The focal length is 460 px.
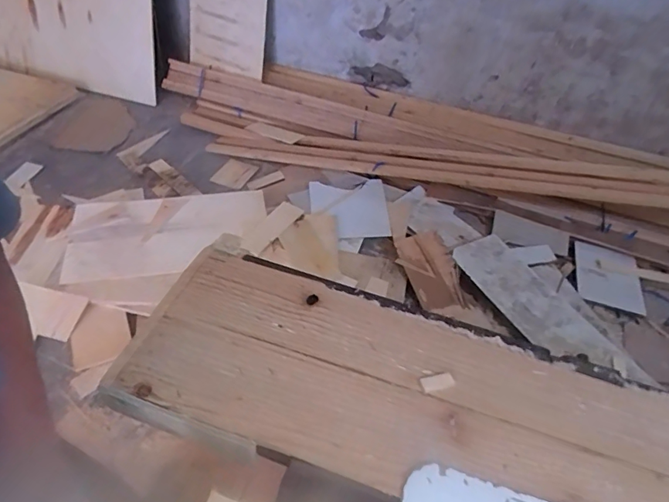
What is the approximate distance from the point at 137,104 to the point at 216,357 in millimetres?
2506

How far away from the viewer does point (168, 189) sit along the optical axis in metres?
2.085

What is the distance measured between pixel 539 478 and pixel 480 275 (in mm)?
1253

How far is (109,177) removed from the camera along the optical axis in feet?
7.053

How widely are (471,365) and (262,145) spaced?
1996 millimetres

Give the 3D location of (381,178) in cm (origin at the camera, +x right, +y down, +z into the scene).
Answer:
(21.2, -32.3, 204.6)

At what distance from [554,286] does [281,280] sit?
1.335 metres

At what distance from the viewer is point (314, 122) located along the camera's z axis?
8.051 ft

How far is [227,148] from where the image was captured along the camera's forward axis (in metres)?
2.402

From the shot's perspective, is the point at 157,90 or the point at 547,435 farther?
the point at 157,90

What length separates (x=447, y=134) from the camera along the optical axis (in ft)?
7.387

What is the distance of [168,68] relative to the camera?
2.627 m

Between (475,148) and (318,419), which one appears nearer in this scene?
(318,419)

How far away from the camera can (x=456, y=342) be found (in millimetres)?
592

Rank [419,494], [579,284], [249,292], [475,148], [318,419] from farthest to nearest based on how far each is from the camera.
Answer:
[475,148], [579,284], [249,292], [318,419], [419,494]

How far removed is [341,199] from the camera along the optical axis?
200.6 cm

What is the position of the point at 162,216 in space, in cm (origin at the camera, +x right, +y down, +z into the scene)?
(-71.9, -14.3, 191.0)

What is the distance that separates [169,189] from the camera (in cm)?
206.6

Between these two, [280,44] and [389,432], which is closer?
[389,432]

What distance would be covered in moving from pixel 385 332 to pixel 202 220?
1417 mm

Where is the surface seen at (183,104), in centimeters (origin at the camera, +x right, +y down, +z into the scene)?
(-86.5, -83.9, 261.6)

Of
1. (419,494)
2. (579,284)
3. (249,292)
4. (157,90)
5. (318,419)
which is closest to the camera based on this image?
(419,494)

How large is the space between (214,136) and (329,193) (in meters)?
0.848
